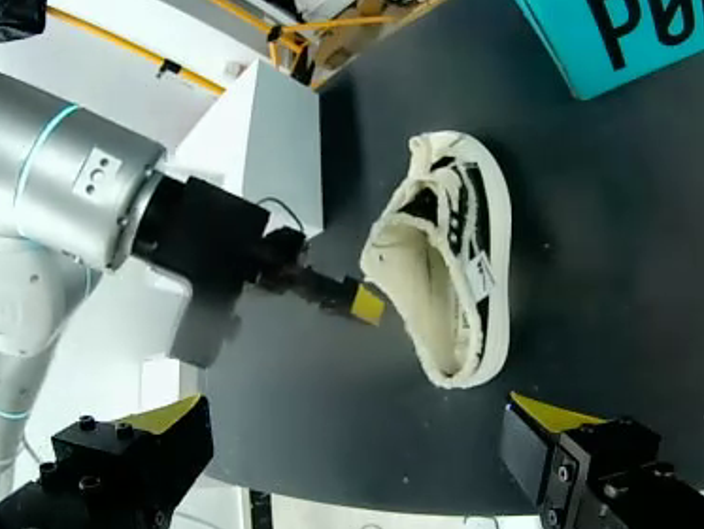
- Let me know the depth of the spot at pixel (289, 369). I need it in inches.
= 21.8
- What's the camera depth reading for the spot at pixel (370, 358)? I need it in inches.
= 17.9
- I need the actual distance from the spot at pixel (427, 274) to the spot at pixel (289, 369), not the on-screen one. I need it in inches.
= 11.0
- Let me know whether the spot at pixel (165, 367) is farther from the camera than 92 in.
= No.
- How long would a straight line from the spot at pixel (231, 46) to the spot at pixel (165, 367) be? I need it in inches.
= 69.7
- Can you tell how far the spot at pixel (231, 46) is from the camera? I need it in inches.
= 77.8
